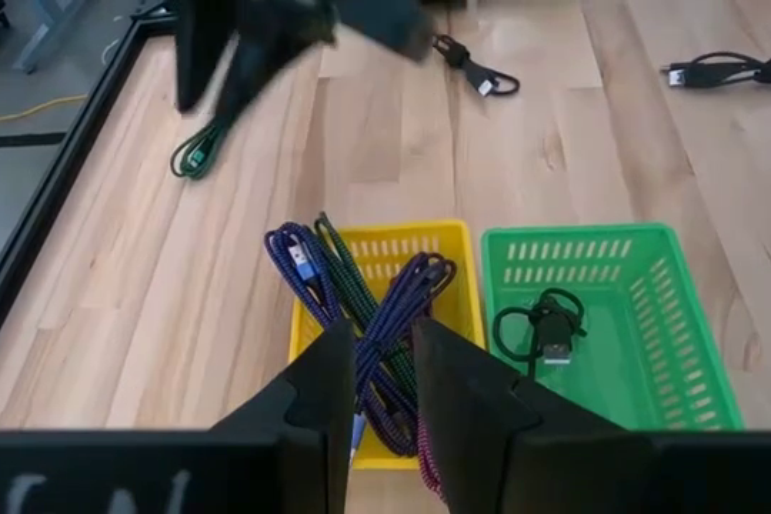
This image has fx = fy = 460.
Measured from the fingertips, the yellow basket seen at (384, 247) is 21.4 centimeters away.
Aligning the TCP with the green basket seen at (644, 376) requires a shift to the right.
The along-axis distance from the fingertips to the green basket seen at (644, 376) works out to 14.9 centimeters.
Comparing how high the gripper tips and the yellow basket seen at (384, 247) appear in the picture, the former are lower.
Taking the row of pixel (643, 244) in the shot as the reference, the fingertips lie below it.
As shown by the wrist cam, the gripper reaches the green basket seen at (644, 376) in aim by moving down.
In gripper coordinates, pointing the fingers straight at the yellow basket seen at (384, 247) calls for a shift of 1.6 centimeters right and 4.5 centimeters down.
